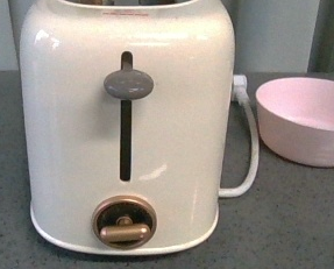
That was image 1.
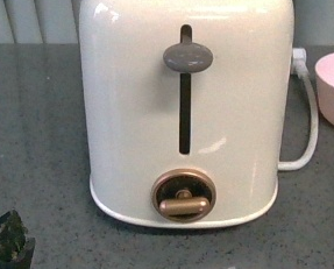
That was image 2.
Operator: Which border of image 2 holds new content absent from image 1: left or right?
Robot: Left
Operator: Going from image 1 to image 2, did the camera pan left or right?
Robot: Left
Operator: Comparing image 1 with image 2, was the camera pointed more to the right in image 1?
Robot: Yes
